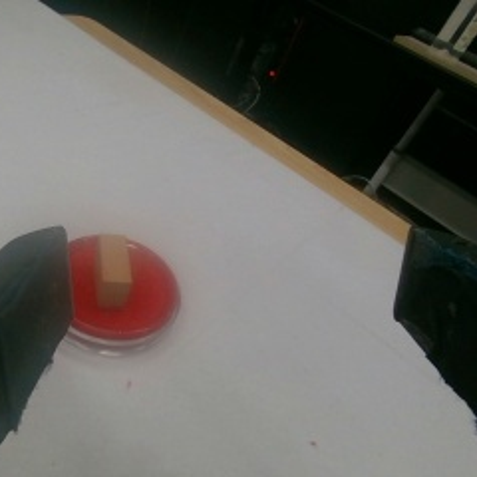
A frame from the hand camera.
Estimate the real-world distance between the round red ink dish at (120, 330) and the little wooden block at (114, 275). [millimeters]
The vector from the round red ink dish at (120, 330) to the little wooden block at (114, 275) has a length of 29 millimeters.
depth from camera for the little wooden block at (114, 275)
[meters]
The little wooden block at (114, 275) is at a depth of 0.217 meters.
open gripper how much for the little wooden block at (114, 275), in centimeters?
To grasp the little wooden block at (114, 275), the gripper must open about 1.7 centimeters.
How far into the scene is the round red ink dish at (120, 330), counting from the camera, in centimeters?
The round red ink dish at (120, 330) sits 22.1 centimeters from the camera.
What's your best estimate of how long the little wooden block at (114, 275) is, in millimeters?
In real life, the little wooden block at (114, 275) is about 39 millimeters long.
